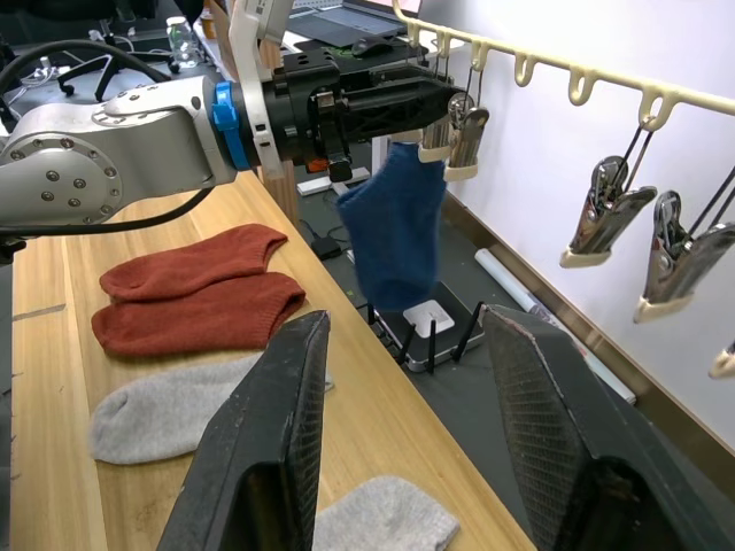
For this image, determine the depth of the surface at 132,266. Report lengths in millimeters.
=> approximately 467 millimeters
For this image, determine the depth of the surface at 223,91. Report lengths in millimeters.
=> approximately 258 millimeters
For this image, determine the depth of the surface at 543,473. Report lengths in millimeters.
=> approximately 71 millimeters
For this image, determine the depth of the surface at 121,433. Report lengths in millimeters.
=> approximately 333 millimeters
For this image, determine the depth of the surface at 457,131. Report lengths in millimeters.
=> approximately 284 millimeters
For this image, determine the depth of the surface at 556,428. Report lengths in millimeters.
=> approximately 66 millimeters
